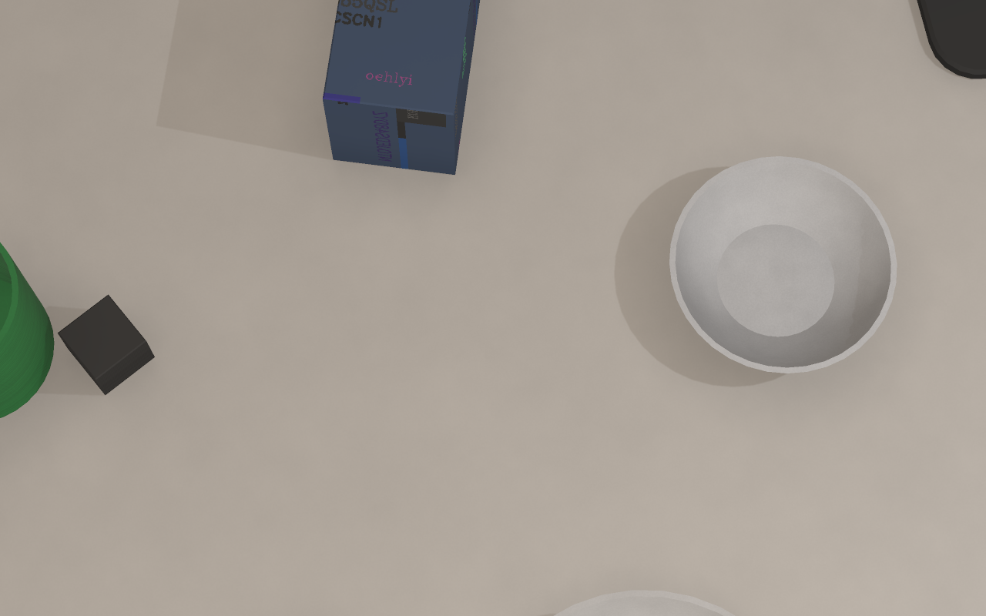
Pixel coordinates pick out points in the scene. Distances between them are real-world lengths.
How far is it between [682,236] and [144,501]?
0.30 metres

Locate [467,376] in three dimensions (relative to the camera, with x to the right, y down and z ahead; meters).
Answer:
(-0.013, 0.035, 1.140)

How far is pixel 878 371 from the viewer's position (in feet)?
3.75

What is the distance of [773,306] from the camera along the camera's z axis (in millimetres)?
1148

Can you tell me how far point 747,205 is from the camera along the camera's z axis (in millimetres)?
1155

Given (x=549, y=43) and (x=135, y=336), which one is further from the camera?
(x=549, y=43)

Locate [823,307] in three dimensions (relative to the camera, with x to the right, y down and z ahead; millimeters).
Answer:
(170, 0, 1148)

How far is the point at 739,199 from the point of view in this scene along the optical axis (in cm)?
115.2

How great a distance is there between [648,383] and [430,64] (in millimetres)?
199

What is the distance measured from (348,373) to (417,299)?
5.3 cm

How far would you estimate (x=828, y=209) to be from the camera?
1.15 m

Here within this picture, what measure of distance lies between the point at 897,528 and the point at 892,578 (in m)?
0.03

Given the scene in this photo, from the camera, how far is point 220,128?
46.35 inches

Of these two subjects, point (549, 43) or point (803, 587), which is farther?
point (549, 43)

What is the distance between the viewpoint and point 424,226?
3.815 ft

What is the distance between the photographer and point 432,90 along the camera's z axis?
1.09 metres
